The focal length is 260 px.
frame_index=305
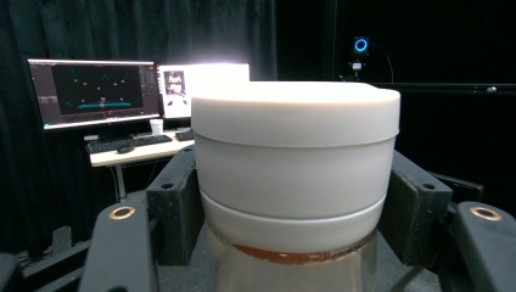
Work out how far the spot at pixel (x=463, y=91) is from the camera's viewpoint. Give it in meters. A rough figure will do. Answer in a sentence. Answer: From where the picture was taken, the spot at pixel (x=463, y=91) is about 0.9 m away.
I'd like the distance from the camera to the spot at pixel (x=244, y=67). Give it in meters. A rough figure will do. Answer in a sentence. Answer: Measured from the camera, the spot at pixel (x=244, y=67) is 2.0 m away.
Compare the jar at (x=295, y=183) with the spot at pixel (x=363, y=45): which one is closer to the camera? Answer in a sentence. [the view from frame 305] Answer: Comparing the jar at (x=295, y=183) with the spot at pixel (x=363, y=45), the nearer to the camera is the jar at (x=295, y=183).
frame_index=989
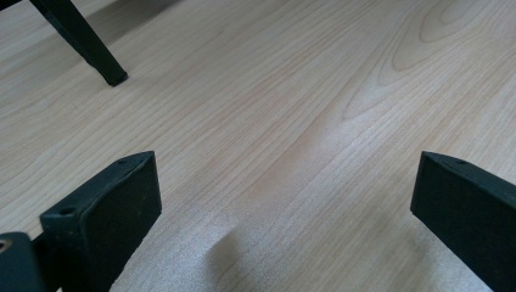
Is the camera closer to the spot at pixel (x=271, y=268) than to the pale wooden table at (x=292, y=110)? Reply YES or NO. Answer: YES
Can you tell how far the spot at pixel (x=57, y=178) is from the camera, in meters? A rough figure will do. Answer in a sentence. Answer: The estimated depth of the spot at pixel (x=57, y=178) from the camera is 0.2 m.
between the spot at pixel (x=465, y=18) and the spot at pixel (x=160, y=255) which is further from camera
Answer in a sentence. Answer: Between the spot at pixel (x=160, y=255) and the spot at pixel (x=465, y=18), the one that lies farther from the camera is the spot at pixel (x=465, y=18).
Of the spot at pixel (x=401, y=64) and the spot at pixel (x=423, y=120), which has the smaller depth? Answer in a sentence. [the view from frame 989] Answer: Between the spot at pixel (x=423, y=120) and the spot at pixel (x=401, y=64), the nearer to the camera turns out to be the spot at pixel (x=423, y=120).
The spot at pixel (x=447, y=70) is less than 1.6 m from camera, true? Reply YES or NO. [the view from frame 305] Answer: YES
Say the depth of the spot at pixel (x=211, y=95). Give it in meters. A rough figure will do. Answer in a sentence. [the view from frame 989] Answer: Relative to the camera, the spot at pixel (x=211, y=95) sits at a depth of 0.2 m.
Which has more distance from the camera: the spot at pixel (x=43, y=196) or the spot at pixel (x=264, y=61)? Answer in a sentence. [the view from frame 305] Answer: Depth comparison of the spot at pixel (x=264, y=61) and the spot at pixel (x=43, y=196): the farther is the spot at pixel (x=264, y=61).
